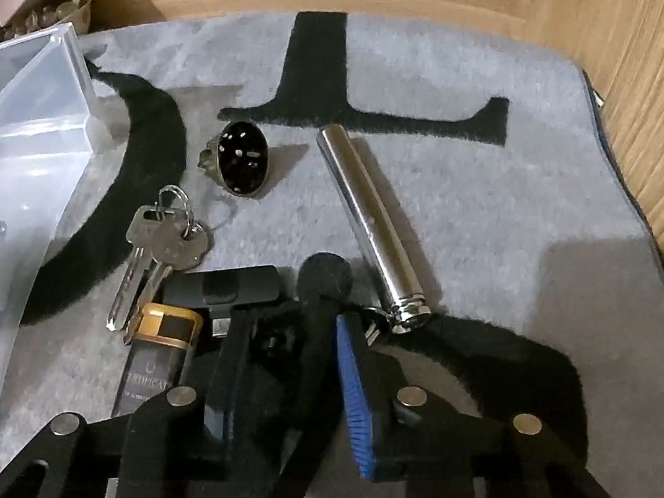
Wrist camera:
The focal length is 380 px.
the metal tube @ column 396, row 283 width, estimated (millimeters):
16
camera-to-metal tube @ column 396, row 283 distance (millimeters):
132
